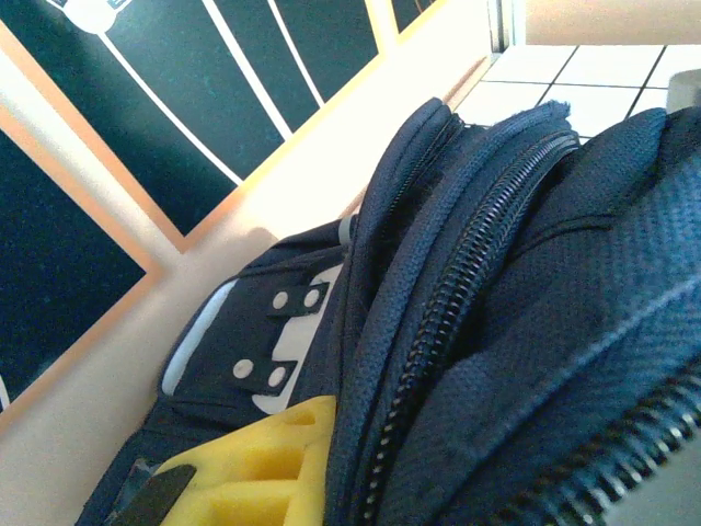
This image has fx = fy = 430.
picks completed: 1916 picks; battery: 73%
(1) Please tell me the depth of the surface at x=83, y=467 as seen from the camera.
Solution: 35.7 centimeters.
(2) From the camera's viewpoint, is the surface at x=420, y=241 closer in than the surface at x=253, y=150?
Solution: Yes.
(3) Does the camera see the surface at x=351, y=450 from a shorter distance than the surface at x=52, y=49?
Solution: Yes.
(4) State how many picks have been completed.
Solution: 1916 picks
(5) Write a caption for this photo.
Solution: A close-up of a zippered navy bag beside a yellow plastic piece.
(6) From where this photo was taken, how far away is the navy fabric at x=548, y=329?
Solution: 5.6 centimeters.
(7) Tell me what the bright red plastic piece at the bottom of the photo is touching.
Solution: It's yellow, not red, and it's against the dark blue fabric.
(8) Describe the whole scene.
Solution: A dark navy fabric bag with black zippers fills the right side of the view, with a yellow plastic piece against it at the bottom. Behind it is a pale surface beside dark panels with white lines and light frames. White tiles with dark grout lines show at the top right.
